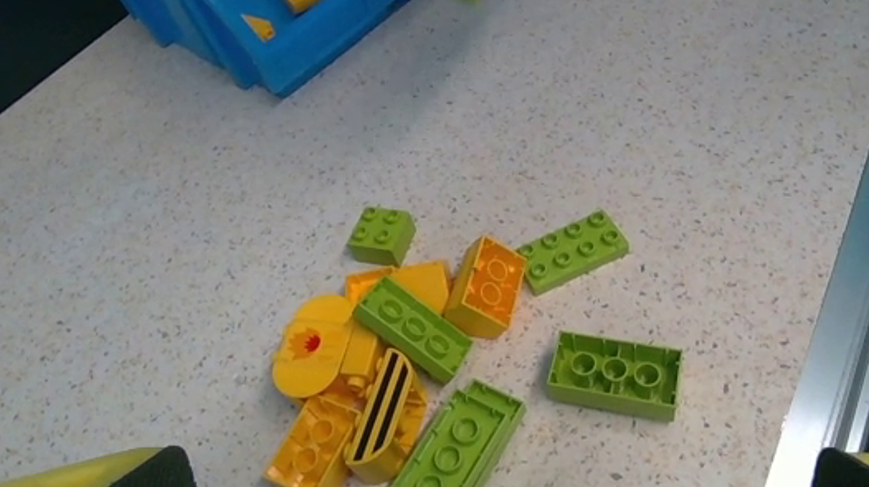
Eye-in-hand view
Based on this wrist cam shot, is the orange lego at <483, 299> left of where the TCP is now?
yes

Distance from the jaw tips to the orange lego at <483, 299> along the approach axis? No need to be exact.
0.24 m

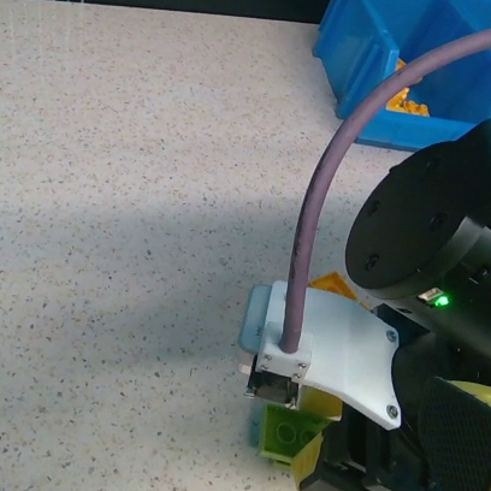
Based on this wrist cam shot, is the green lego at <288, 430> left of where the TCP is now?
no

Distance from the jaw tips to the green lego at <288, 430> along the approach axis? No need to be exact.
0.15 m

